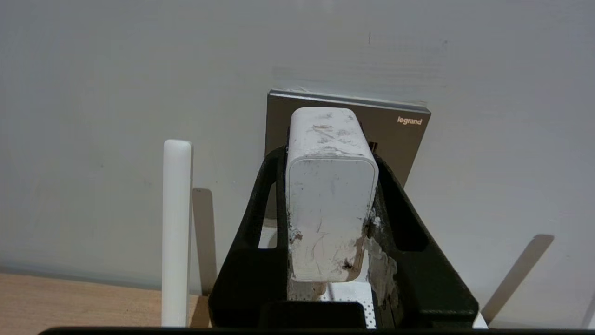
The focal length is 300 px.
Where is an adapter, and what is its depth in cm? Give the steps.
Pixel: (331, 195)
Edge pixels: (285, 194), (375, 194)
Size in pixels = 375 - 285 = 90 px
Actual size ≈ 3.0 cm
Distance = focal length × actual size / size in pixels = 300 × 3.0 / 90 = 10.0 cm
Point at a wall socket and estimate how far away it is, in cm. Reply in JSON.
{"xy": [399, 135], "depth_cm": 18.3}
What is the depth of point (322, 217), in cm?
10.5
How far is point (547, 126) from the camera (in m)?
0.188
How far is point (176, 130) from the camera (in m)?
0.194
